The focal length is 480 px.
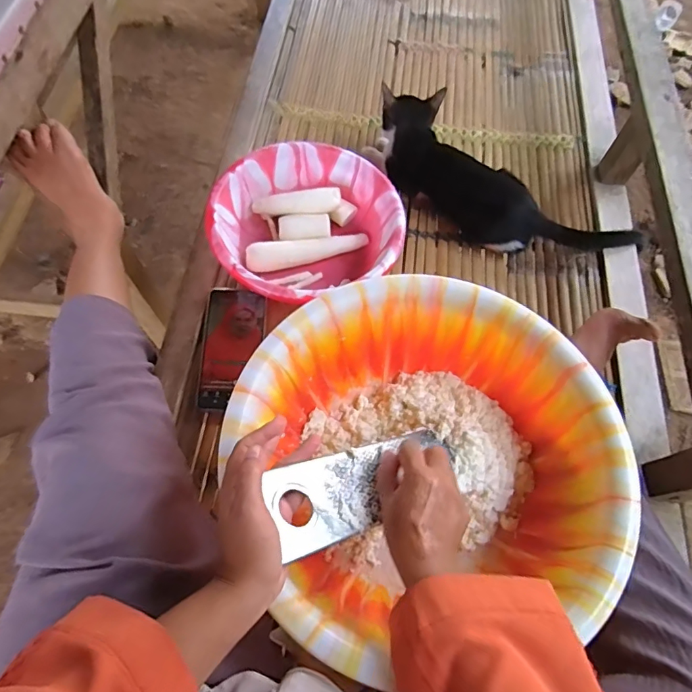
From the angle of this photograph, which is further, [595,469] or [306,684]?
[595,469]

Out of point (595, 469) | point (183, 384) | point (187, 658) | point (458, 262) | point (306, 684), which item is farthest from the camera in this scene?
point (458, 262)

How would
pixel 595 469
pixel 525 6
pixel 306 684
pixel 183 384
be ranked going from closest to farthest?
1. pixel 306 684
2. pixel 595 469
3. pixel 183 384
4. pixel 525 6

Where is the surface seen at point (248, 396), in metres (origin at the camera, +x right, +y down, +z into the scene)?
(-0.096, 0.050, 0.476)

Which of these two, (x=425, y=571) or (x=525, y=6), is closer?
(x=425, y=571)

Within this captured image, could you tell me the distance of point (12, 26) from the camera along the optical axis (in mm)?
544

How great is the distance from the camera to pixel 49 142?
23.60 inches

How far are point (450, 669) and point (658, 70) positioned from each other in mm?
807

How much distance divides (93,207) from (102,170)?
16.6cm

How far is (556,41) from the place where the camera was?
950 millimetres

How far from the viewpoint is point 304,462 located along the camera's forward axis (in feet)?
1.418

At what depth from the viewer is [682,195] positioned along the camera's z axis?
22.92 inches

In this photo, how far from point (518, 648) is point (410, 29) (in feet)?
3.438

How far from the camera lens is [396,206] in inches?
26.21

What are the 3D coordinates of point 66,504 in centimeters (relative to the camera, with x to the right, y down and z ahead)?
(-24.9, 14.1, 43.0)

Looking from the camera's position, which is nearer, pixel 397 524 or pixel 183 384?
pixel 397 524

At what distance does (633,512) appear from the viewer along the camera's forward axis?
1.448 ft

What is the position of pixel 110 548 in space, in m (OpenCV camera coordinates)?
(-0.199, 0.171, 0.409)

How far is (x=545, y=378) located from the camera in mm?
531

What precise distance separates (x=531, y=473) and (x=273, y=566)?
332 millimetres

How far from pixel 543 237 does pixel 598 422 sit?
35.6 cm

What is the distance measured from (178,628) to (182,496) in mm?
152

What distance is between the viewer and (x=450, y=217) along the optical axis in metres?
0.752
